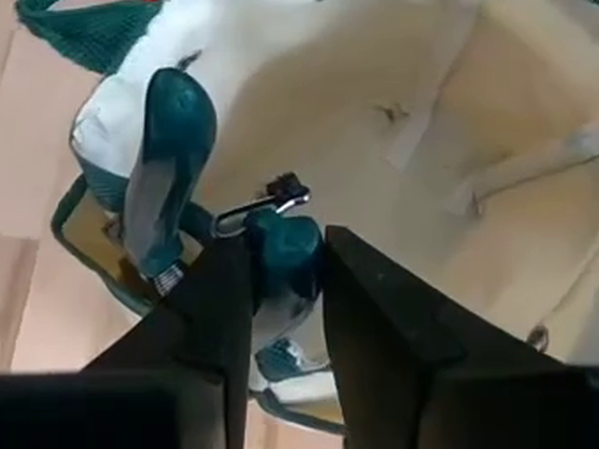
(1) At a constant speed, which of the loop handle near (106, 9) or the green-handled pruners near (166, 168) would the camera reach sooner if heading straight for it?
[A] the loop handle
[B] the green-handled pruners
Solution: B
(2) A gripper heading camera-left to come level with the loop handle near (106, 9) halts here. Which error is this, stopped short or overshot?
[A] overshot
[B] stopped short
Solution: B
(3) To put the loop handle near (106, 9) dead centre, is aiming the camera a bit more to the right the correct fix?
[A] no
[B] yes
Solution: A
